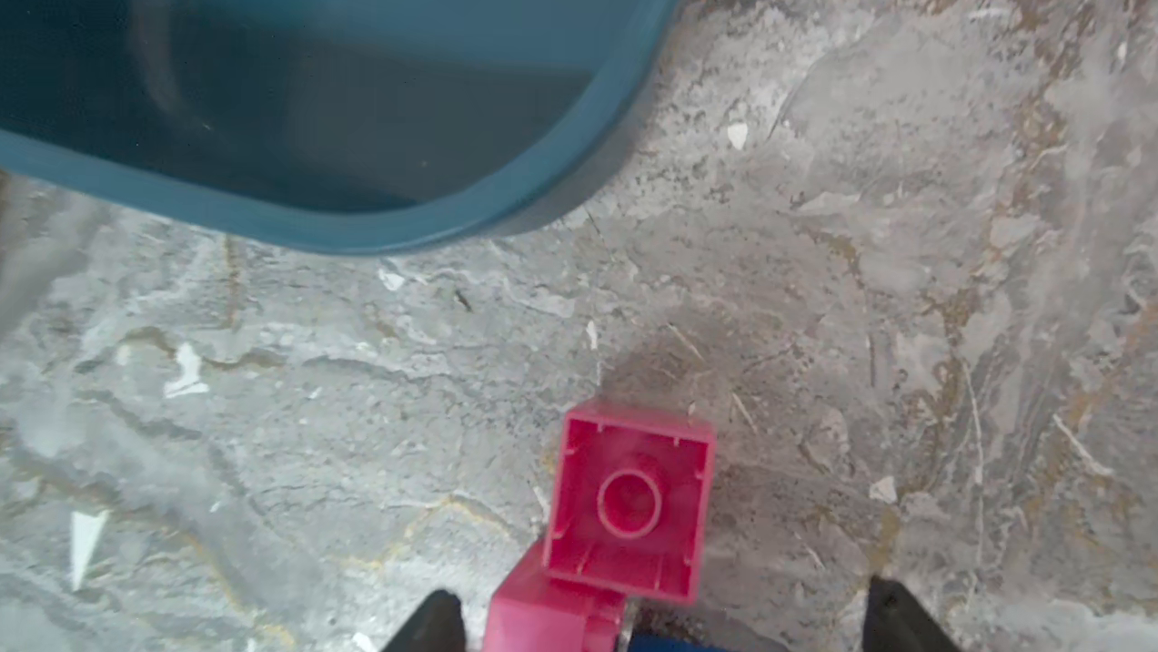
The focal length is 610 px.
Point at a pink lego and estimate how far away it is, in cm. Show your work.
Location: (639, 460)
Edges: (556, 488), (705, 513)
Size in pixels = sqrt((705 - 556)^2 + (513 - 488)^2) = 151 px
True size: about 3.2 cm
Distance from the camera = focal length * true size / size in pixels = 610 * 3.2 / 151 = 12.9 cm
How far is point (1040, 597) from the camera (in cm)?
13.7
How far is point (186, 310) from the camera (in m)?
0.162
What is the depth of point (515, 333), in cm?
15.3
